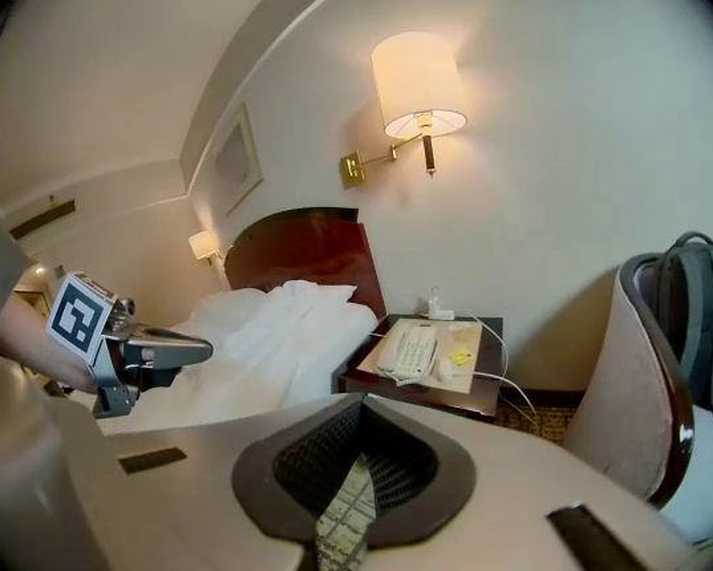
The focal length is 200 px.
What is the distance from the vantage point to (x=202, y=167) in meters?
1.67

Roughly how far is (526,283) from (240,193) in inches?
72.67

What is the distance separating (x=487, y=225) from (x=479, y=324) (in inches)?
14.23

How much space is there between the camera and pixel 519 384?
0.71 meters

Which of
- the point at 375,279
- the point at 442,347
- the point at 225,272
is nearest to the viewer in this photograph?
the point at 442,347

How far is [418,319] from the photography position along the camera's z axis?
85.1 cm

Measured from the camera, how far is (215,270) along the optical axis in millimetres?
2395

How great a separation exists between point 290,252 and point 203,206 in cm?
170.6

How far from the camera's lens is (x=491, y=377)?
442 mm

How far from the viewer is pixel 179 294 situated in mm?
2147

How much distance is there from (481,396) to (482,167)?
2.238 ft

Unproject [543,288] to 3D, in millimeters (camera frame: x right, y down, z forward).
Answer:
(660, 6, 553)

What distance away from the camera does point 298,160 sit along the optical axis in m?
0.95

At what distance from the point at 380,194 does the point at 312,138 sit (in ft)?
1.53

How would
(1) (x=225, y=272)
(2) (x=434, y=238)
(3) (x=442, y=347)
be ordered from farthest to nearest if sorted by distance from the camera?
(1) (x=225, y=272)
(2) (x=434, y=238)
(3) (x=442, y=347)

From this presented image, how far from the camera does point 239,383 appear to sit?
51.1 centimetres

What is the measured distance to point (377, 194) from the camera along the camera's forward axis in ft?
2.60

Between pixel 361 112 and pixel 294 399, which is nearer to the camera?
pixel 294 399

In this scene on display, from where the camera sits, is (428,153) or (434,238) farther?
(434,238)

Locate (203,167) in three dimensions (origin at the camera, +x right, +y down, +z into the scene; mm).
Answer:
(-1608, -1250, 1657)

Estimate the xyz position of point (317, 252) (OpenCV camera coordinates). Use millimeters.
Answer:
(-214, -181, 1099)

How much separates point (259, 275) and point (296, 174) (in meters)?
0.95

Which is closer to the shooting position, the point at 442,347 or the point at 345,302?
the point at 442,347
